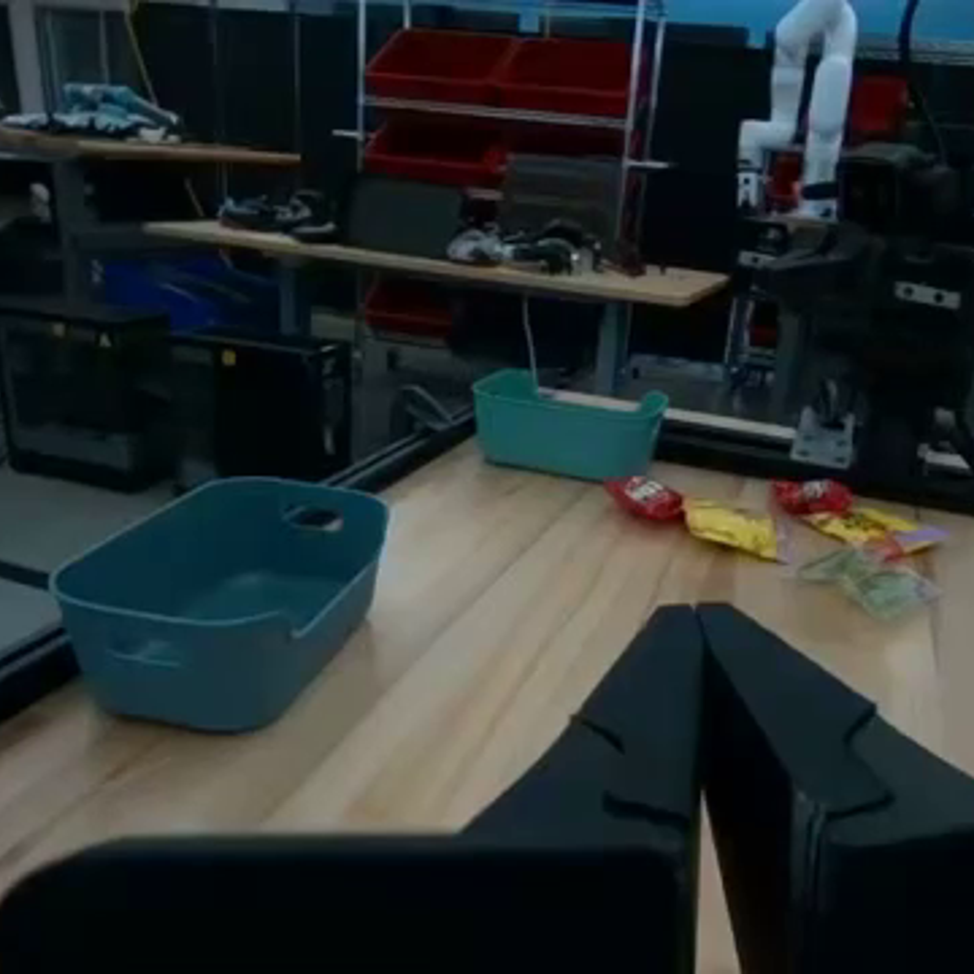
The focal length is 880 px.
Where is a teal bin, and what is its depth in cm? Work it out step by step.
Location: (539, 434)
Edge pixels: (478, 413), (652, 441)
Apparent size = sqrt((652 - 478)**2 + (441 - 413)**2) = 176 px
Physical size ~ 14.2 cm
Distance from the camera = focal length * physical size / apparent size = 880 * 14.2 / 176 = 71.0 cm
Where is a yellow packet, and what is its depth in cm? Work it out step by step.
Location: (726, 526)
Edge pixels: (684, 516), (779, 540)
Apparent size = sqrt((779 - 684)**2 + (540 - 516)**2) = 98 px
Physical size ~ 6.8 cm
Distance from the camera = focal length * physical size / apparent size = 880 * 6.8 / 98 = 61.1 cm
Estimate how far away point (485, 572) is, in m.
0.54
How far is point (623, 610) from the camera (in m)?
0.51
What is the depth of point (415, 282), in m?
3.51
